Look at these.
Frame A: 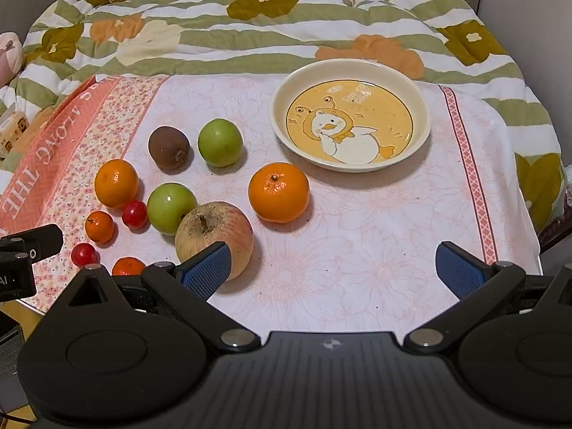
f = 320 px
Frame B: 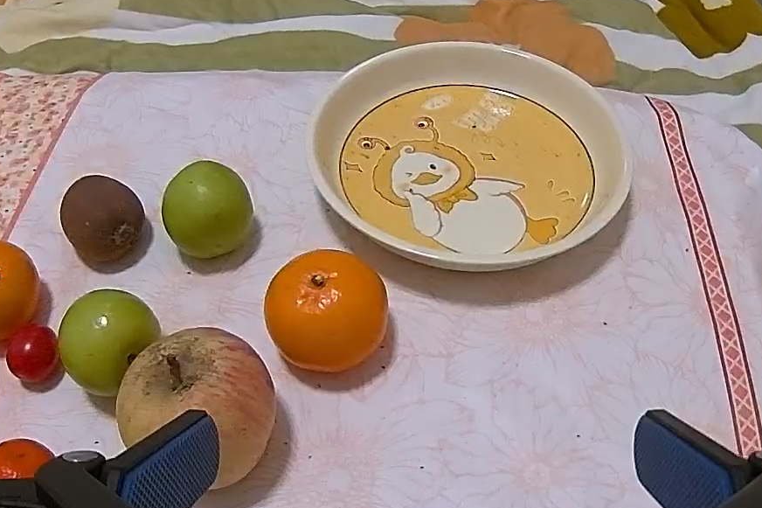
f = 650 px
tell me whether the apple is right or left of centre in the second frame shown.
left
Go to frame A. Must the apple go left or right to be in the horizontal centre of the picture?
right
